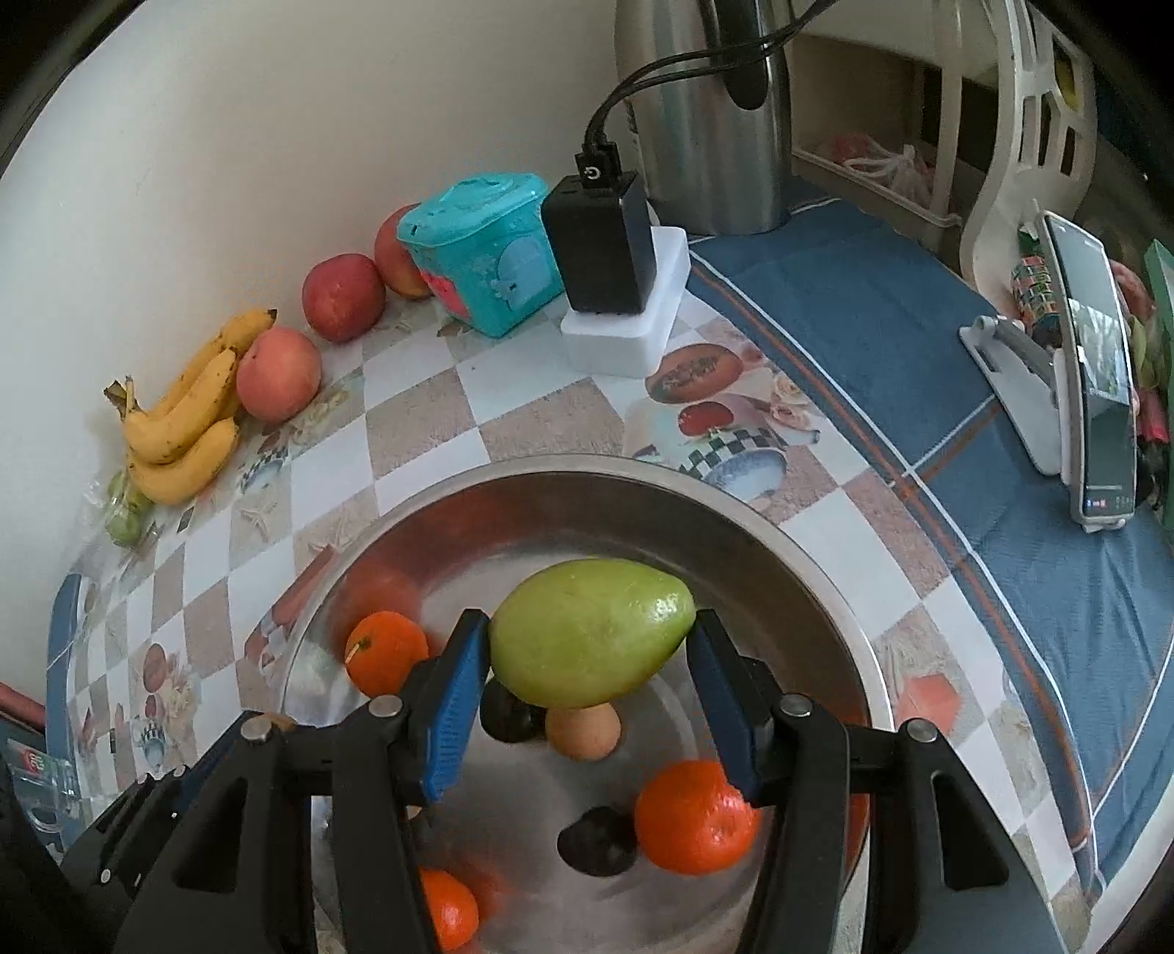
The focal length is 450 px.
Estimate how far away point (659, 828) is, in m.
0.108
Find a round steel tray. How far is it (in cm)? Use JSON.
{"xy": [454, 548], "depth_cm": 18.8}
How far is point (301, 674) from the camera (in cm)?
15.8
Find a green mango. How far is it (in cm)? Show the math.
Position in the image: (585, 630)
Endpoints: (490, 633), (686, 633)
Apparent size = 686 - 490 = 196 px
True size: about 4.8 cm
Depth = focal length * true size / apparent size = 450 * 4.8 / 196 = 11.0 cm
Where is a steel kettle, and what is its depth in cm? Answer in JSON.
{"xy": [711, 137], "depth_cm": 23.1}
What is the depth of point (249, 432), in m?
0.306
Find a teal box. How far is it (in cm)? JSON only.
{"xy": [478, 246], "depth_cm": 21.3}
